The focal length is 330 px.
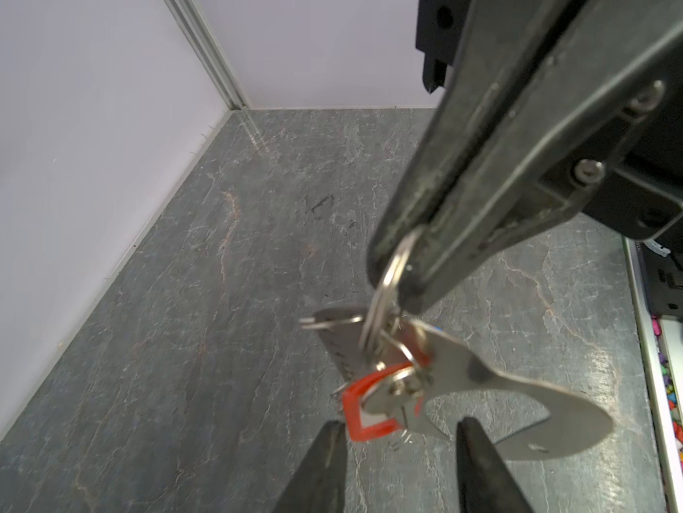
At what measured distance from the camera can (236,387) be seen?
1.341 feet

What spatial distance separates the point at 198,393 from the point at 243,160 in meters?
0.386

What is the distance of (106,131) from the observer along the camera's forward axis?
581mm

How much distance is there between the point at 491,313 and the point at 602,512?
18.3 centimetres

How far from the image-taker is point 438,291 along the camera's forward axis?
0.059 m

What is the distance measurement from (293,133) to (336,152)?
115 millimetres

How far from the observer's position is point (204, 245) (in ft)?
1.812

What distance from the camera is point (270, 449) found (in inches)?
14.15

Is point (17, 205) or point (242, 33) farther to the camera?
point (242, 33)

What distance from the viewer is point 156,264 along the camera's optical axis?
55.9 cm

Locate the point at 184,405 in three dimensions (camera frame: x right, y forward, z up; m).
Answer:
(-0.177, 0.417, -0.161)

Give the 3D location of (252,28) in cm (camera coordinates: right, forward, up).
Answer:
(-15.9, 64.5, 39.9)

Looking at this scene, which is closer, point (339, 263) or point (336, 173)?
point (339, 263)

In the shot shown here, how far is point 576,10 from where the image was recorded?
0.058 meters

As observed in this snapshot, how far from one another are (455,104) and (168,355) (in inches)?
19.29

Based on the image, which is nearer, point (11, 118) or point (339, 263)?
point (339, 263)

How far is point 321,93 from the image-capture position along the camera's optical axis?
2.279ft
